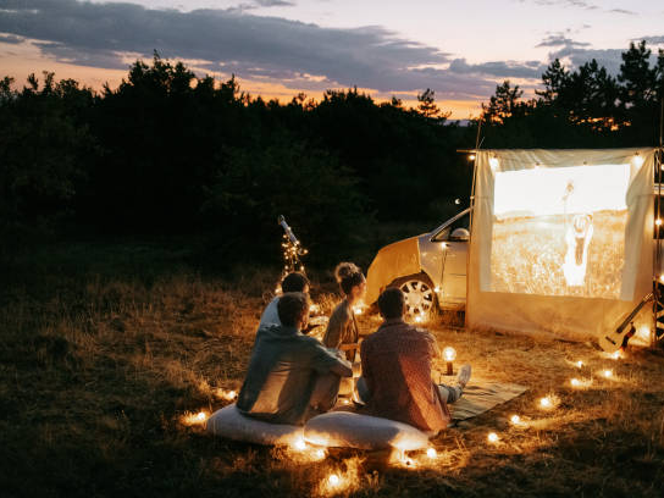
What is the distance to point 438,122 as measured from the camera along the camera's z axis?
38030 millimetres

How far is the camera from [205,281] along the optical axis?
12.4m

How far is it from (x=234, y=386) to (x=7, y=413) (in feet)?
6.91

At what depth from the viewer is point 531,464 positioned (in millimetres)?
4363

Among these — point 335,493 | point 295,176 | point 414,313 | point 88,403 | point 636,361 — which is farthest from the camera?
point 295,176

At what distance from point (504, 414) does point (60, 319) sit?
6570 mm

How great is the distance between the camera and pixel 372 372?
14.7 ft

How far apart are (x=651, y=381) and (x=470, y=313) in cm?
252

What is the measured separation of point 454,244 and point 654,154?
111 inches

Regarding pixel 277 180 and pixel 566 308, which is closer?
pixel 566 308

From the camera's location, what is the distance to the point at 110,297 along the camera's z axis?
10.5m

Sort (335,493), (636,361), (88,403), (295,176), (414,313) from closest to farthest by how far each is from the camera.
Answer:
(335,493) < (88,403) < (636,361) < (414,313) < (295,176)

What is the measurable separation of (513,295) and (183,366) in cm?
438

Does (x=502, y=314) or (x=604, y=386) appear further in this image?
(x=502, y=314)

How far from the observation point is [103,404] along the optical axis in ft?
18.8

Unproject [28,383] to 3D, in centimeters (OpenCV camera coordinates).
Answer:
(-319, 142, 628)

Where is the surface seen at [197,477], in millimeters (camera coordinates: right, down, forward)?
(-933, 1584, 4133)

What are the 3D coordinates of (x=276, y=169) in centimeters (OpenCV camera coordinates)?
(-142, -204, 1523)

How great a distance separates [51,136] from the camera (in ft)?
40.3

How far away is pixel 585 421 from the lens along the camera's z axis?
517cm

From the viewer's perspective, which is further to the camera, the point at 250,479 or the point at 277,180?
the point at 277,180

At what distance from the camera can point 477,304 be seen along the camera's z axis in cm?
825

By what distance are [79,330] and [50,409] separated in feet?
8.92
